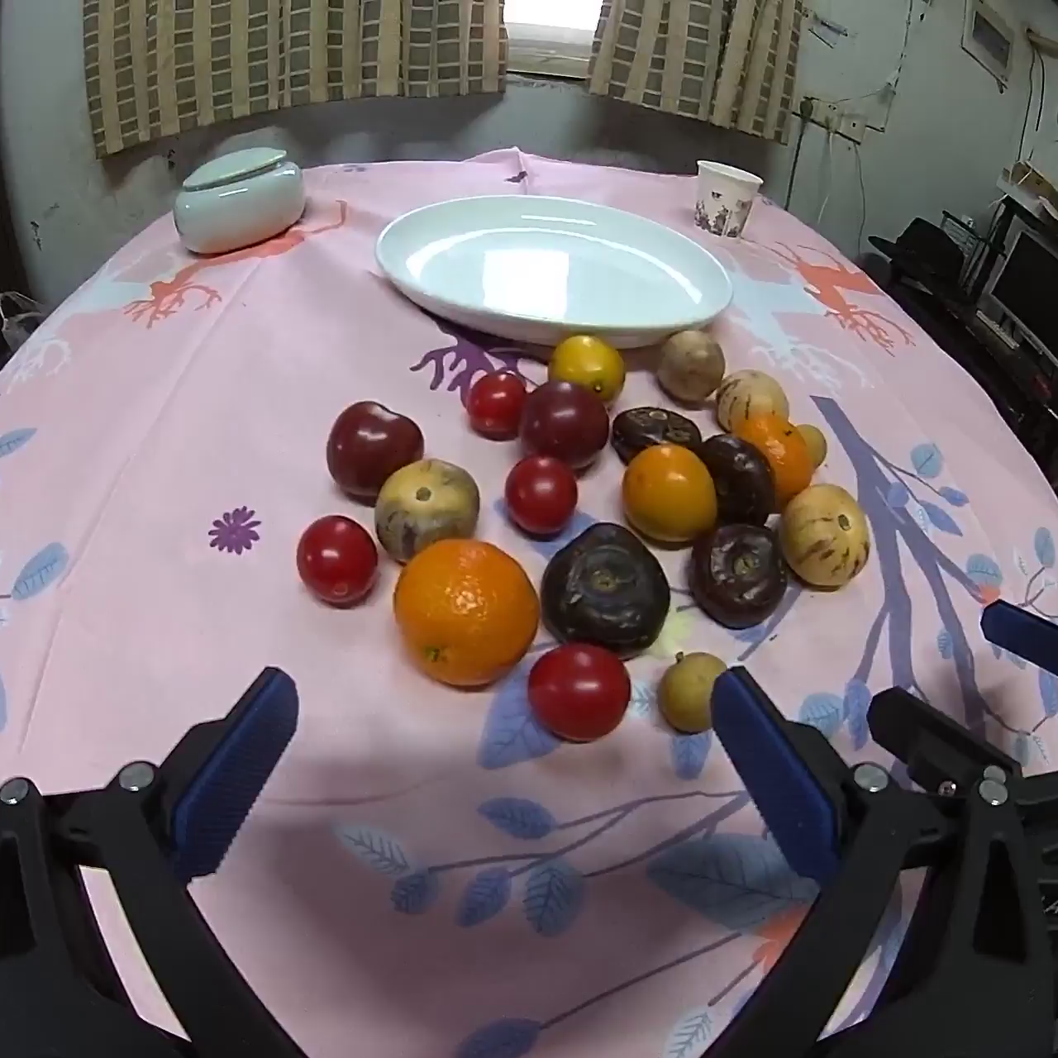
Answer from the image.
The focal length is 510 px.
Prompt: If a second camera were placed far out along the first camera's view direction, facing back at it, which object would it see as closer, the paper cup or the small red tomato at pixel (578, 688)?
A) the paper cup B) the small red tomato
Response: A) the paper cup

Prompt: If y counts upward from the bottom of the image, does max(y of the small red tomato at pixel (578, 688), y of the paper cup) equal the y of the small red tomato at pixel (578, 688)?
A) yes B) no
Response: B) no

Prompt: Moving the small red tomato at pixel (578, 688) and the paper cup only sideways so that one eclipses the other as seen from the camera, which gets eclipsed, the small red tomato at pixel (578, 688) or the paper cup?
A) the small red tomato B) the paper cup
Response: B) the paper cup

